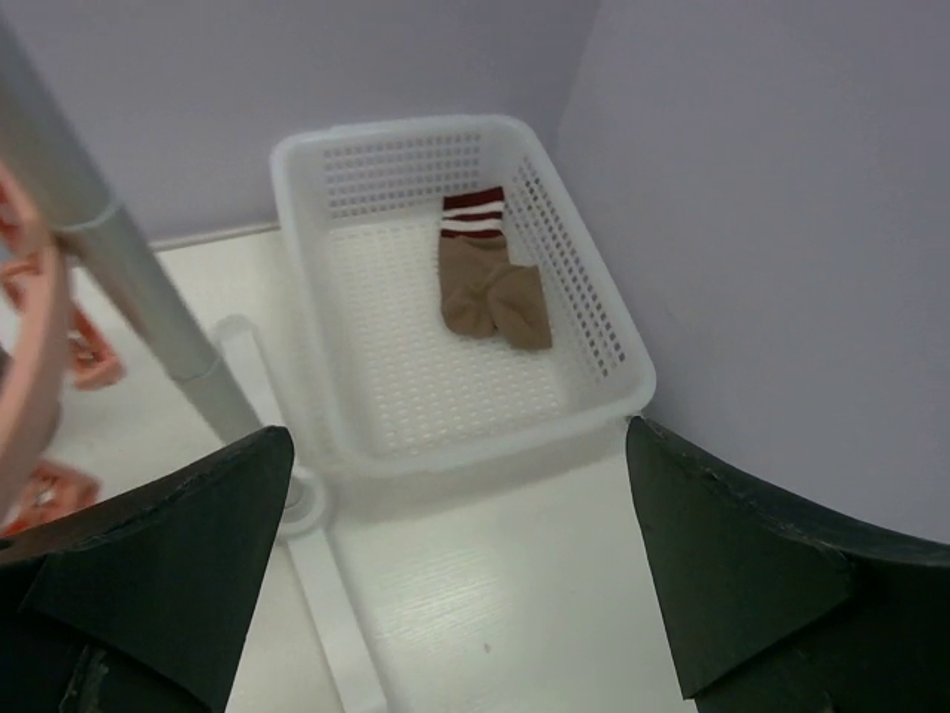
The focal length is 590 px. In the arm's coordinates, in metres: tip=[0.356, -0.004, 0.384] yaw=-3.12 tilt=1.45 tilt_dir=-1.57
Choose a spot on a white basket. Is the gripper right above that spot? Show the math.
White basket: at (431, 400)
Where the gripper would land: (414, 638)
Gap right in the image ≈ 0.004 m
Gap up in the image ≈ 0.202 m
Image right, in the arm's axes = (cos(yaw), sin(yaw)) = (cos(-3.12), sin(-3.12)) = (-1.000, -0.022)
Image up, in the arm's axes = (-sin(yaw), cos(yaw)) = (0.022, -1.000)
Move = gap right × image right + gap up × image up = 0.004 × (-1.000, -0.022) + 0.202 × (0.022, -1.000) = (0.000, -0.202) m
Target = tip + move = (0.356, -0.004) + (0.000, -0.202) = (0.356, -0.206) m
Distance to move = √(0.000² + (-0.202)²) = 0.202 m
Lined up (within 0.02 m)? 0.202 ≥ 0.02, so no
